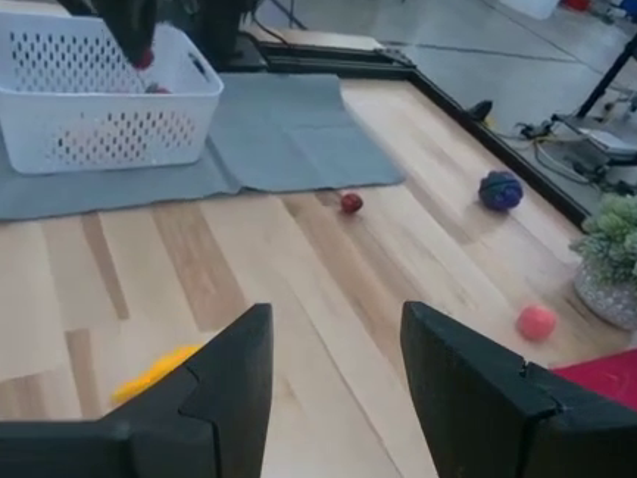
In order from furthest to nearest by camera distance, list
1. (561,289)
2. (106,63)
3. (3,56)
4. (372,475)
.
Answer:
(561,289), (106,63), (3,56), (372,475)

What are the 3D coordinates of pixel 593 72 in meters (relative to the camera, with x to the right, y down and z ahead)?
(2.767, -1.678, 4.911)

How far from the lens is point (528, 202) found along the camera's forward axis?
0.662 m

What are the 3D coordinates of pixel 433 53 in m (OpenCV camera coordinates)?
(0.927, -1.507, 3.908)

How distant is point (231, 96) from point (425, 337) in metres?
0.562

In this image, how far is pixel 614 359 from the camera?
45.8 cm

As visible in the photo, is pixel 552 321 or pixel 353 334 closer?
pixel 353 334

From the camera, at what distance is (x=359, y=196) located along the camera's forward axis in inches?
21.26

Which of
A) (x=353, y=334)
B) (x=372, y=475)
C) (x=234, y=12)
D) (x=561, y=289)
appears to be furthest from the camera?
(x=234, y=12)

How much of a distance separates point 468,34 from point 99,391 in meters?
5.121

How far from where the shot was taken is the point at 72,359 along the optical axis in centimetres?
29.7

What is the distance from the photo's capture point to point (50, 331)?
12.01 inches

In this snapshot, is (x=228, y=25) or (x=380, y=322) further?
(x=228, y=25)

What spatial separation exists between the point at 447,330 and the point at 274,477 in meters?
0.242

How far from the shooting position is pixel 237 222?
0.443 m

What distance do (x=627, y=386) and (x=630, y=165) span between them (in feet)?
10.826

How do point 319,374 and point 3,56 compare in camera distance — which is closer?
point 319,374

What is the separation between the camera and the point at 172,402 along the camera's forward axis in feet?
0.199

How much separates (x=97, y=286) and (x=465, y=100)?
342.7 centimetres

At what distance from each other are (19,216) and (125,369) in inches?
6.31

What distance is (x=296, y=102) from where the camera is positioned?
2.121 ft

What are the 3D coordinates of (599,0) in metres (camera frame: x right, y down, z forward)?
(3.278, -2.789, 5.689)

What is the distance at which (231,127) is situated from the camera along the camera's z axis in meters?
0.549
